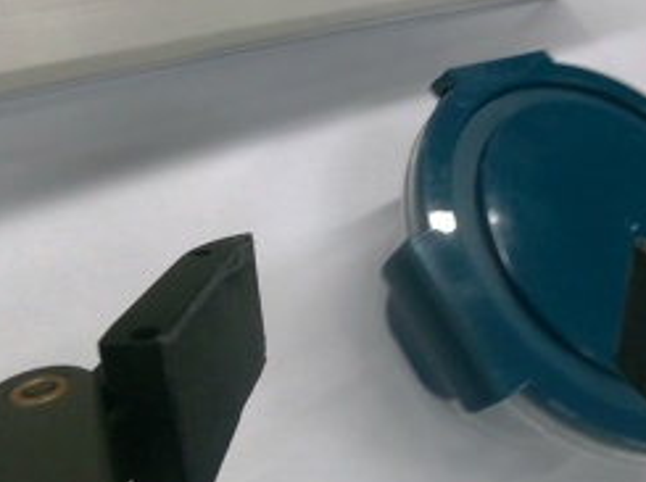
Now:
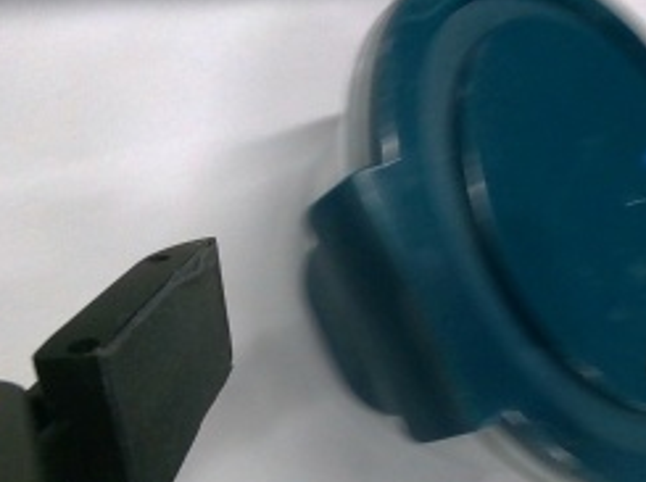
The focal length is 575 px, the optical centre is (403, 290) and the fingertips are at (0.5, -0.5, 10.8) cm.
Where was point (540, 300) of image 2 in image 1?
[551, 309]
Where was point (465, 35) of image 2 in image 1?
[488, 124]
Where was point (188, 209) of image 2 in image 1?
[304, 278]
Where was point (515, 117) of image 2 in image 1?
[531, 178]
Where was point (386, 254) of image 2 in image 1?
[435, 289]
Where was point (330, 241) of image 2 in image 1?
[398, 284]
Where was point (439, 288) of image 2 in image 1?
[474, 306]
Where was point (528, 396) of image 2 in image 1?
[546, 375]
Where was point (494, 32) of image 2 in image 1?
[511, 118]
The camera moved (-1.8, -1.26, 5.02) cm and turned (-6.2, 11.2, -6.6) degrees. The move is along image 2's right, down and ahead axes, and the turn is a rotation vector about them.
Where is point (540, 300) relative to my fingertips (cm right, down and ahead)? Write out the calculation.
In image 1: (551, 309)
Lens distortion: small
With the camera's turn undone = (551, 309) rotated by (6.2, -11.2, 6.6) degrees = (436, 257)
Disparity in x = 436 - 540 = -104 px
Pixels from centre = 436 - 403 = 33 px
Depth = (focal length * move right - pixels from centre * move ahead) / disparity = (575 * (-1.8) - 33 * 5.02) / (-104) = (-1035 - 165.66) / (-104) = -1200.66 / (-104) = 11.5 cm
Right of the camera = (x - centre x) * depth / focal length = (540 - 403) * 11.5 / 575 = 2.7 cm
Down from the camera = (y - centre y) * depth / focal length = (300 - 290) * 11.5 / 575 = 0.2 cm
Offset = (right, down, depth) - fingertips = (2.7, 0.2, 11.5) - (0.5, -0.5, 10.8) = (2.2, 0.7, 0.7) cm
Would the fingertips close on that exact spot? maybe
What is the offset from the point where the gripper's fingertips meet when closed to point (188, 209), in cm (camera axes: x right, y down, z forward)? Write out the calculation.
In image 1: (304, 278)
Lens distortion: small
With the camera's turn undone = (304, 278) rotated by (6.2, -11.2, 6.6) degrees = (187, 194)
Disparity in y = 194 - 209 = -15 px
Pixels from centre = 194 - 290 = -96 px
Depth = (focal length * move down - pixels from centre * move ahead) / disparity = (575 * (-1.26) - (-96) * 5.02) / (-15) = (-724.5 - (-481.92)) / (-15) = -242.58 / (-15) = 16.2 cm
Right of the camera = (x - centre x) * depth / focal length = (188 - 403) * 16.2 / 575 = -6.1 cm
Down from the camera = (y - centre y) * depth / focal length = (209 - 290) * 16.2 / 575 = -2.3 cm
Offset = (right, down, depth) - fingertips = (-6.1, -2.3, 16.2) - (0.5, -0.5, 10.8) = (-6.6, -1.8, 5.4) cm
Would the fingertips close on that exact spot? no
